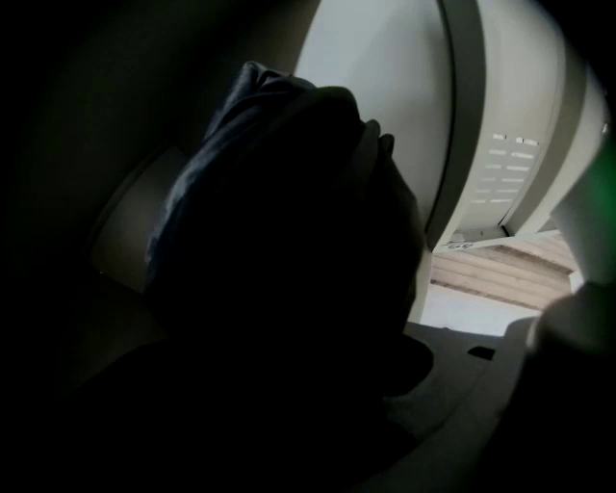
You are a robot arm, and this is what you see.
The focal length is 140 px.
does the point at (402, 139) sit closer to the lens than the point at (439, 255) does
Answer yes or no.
yes

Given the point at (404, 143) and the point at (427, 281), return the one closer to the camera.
I'd say the point at (404, 143).

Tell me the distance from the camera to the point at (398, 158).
3 inches from the camera.

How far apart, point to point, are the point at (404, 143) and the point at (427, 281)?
They're about 4 inches apart.

